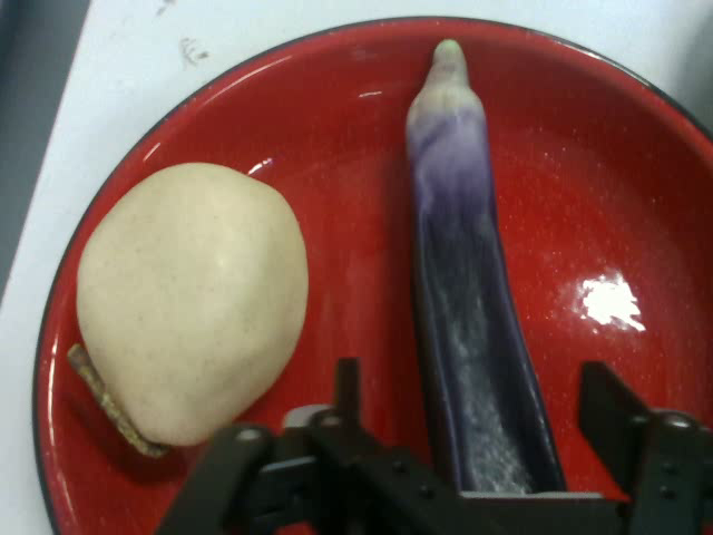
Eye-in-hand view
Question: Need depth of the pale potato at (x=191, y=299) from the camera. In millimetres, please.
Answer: 191

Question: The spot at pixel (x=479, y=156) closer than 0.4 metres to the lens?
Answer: Yes.

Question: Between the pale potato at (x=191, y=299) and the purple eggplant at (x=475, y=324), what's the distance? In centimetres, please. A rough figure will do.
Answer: 9

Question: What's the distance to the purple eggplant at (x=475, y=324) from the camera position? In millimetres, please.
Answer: 208

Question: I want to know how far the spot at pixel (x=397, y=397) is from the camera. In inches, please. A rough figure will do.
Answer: 9

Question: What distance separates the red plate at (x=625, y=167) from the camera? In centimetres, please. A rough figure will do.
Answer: 24

